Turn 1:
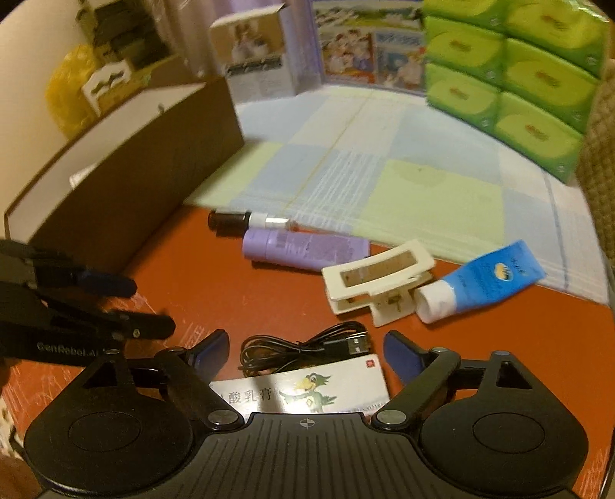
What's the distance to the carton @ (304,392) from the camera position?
approx. 16.7 centimeters
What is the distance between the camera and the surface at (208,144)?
approx. 34.1 centimeters
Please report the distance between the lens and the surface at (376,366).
approx. 17.1 centimeters
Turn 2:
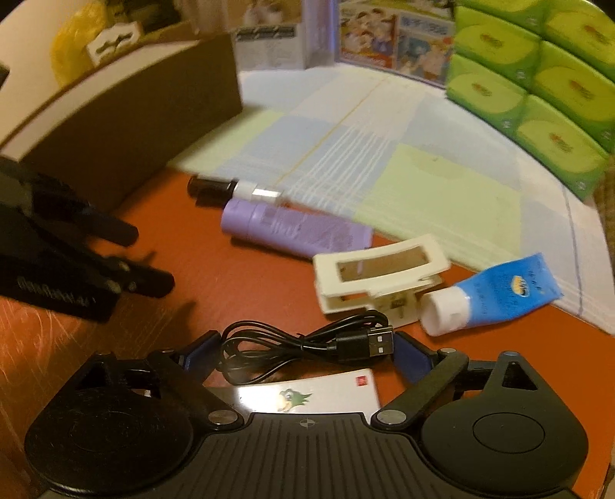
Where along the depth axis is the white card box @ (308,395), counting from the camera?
approx. 13.1 centimeters
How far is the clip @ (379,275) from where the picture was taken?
approx. 17.7 centimeters
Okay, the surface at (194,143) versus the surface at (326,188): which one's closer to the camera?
the surface at (326,188)
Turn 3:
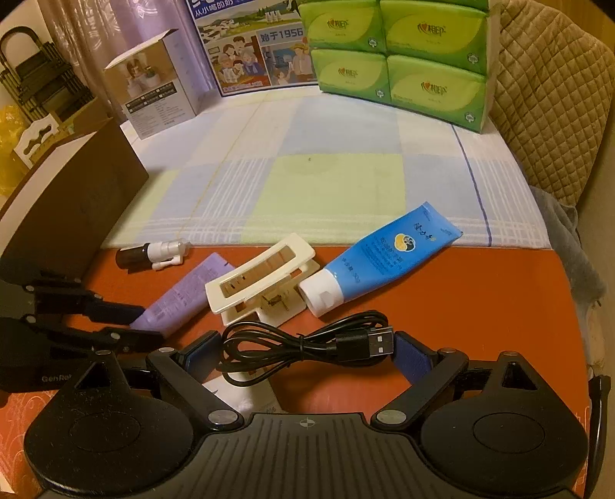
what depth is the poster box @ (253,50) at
approx. 40.0 centimeters
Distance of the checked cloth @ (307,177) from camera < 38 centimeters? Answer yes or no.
yes
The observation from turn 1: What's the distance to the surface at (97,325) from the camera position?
approx. 12.1 centimeters
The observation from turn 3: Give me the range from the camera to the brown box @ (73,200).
approx. 25.9 centimeters
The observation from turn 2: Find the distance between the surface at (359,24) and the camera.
approx. 36.2 centimeters
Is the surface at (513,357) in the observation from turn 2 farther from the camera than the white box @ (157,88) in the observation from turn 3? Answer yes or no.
no
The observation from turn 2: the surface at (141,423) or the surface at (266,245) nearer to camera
the surface at (141,423)
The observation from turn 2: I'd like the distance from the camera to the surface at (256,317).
approx. 18.5 centimeters
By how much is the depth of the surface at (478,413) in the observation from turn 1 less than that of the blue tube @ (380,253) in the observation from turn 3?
16.1 centimeters
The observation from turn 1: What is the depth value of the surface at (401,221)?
approx. 26.9 centimeters
